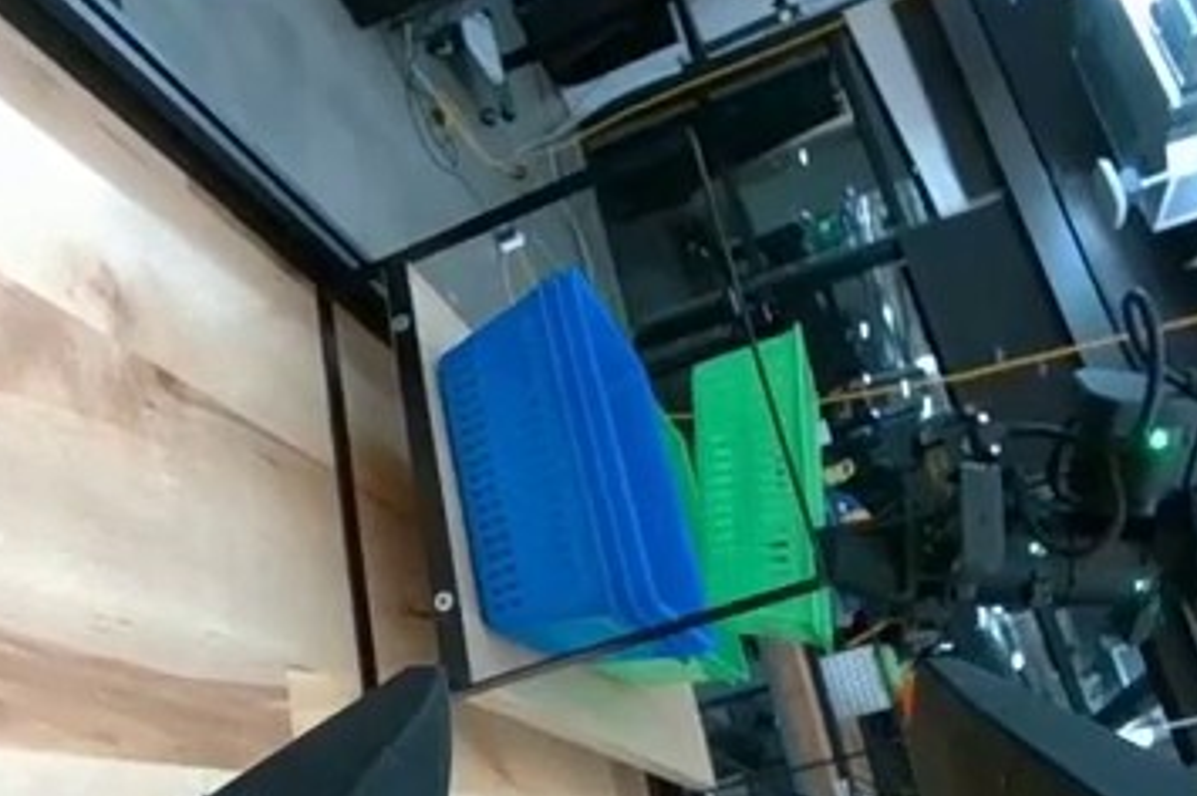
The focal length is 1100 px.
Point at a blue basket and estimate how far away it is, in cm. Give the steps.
Location: (588, 578)
Endpoints: (514, 307), (605, 638)
Apparent size = √((605 - 514)² + (638 - 307)²) = 343 px
Actual size ≈ 14.0 cm
Depth = focal length × actual size / apparent size = 1100 × 14.0 / 343 = 44.9 cm
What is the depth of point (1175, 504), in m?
0.570
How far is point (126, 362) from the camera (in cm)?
34.1
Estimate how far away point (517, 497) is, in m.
0.434
